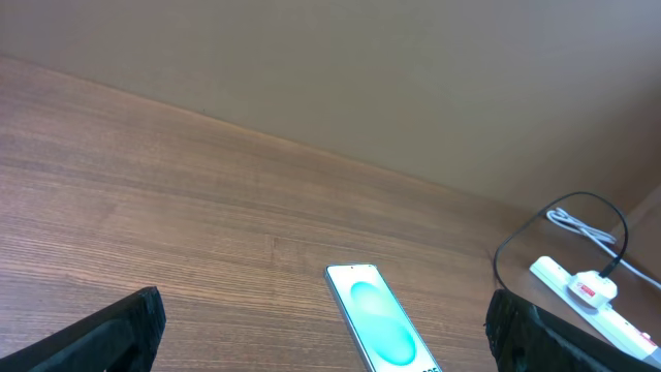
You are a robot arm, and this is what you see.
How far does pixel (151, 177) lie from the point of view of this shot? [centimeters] 38.9 centimeters
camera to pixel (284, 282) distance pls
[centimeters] 33.5 centimeters
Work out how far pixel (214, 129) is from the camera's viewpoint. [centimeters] 55.0 centimeters
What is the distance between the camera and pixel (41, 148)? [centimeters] 35.8 centimeters
